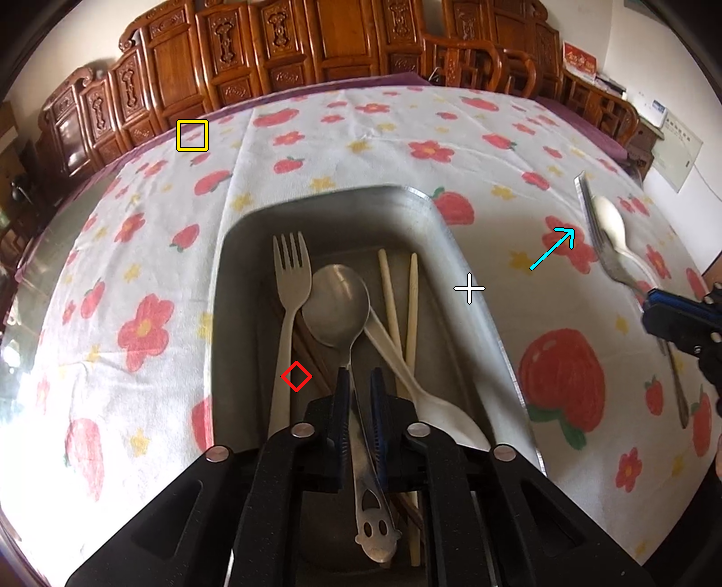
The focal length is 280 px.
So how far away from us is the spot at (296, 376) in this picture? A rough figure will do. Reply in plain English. The camera is separated from the spot at (296, 376) by 155 millimetres.
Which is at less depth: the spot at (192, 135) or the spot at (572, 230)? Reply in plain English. For the spot at (192, 135) versus the spot at (572, 230), closer to the camera is the spot at (572, 230).
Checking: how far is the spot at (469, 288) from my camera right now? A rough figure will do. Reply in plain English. Judging by eye, the spot at (469, 288) is 121 millimetres from the camera.
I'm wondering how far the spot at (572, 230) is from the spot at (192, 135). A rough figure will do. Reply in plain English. The vector from the spot at (192, 135) to the spot at (572, 230) has a length of 624 millimetres.
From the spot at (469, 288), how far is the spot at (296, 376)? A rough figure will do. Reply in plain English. The direct distance between the spot at (469, 288) and the spot at (296, 376) works out to 106 millimetres.
